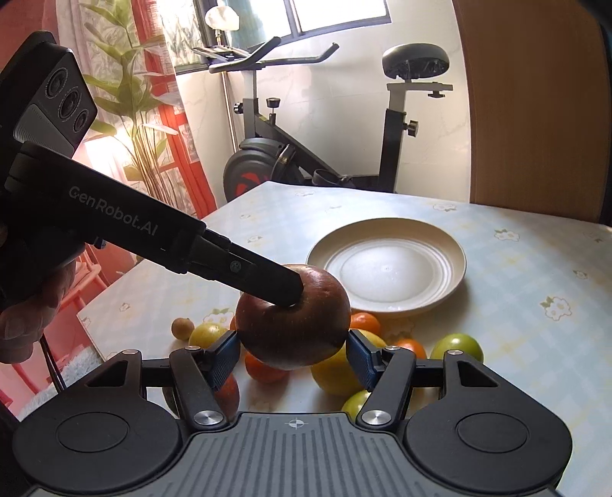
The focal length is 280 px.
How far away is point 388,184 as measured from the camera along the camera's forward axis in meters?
0.90

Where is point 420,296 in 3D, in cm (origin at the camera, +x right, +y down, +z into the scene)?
(13.4, 3.1, 28.6)

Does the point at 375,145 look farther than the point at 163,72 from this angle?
Yes

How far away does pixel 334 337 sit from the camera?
119 mm

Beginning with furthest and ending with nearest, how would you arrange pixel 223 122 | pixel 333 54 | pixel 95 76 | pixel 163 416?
1. pixel 223 122
2. pixel 333 54
3. pixel 95 76
4. pixel 163 416

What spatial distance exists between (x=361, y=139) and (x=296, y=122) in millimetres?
342

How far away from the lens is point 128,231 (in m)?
0.08

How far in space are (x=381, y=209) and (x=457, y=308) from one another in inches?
10.80

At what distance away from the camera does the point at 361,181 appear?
0.95 metres

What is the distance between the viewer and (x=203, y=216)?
1.02m

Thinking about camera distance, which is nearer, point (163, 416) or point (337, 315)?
point (163, 416)

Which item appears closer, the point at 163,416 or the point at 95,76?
the point at 163,416

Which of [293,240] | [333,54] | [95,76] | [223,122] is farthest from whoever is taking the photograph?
[223,122]

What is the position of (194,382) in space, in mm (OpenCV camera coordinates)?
(-28, 32, 72)

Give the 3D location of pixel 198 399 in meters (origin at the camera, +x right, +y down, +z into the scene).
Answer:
(-0.025, 0.033, 0.064)

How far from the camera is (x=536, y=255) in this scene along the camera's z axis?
291mm

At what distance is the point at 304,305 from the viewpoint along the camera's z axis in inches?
4.54

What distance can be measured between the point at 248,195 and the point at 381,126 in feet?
2.37

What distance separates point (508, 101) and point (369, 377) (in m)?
0.53

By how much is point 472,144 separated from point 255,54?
63.5 cm

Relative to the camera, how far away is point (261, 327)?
0.381 feet

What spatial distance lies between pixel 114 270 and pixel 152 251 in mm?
872

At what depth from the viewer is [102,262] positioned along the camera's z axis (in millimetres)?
738
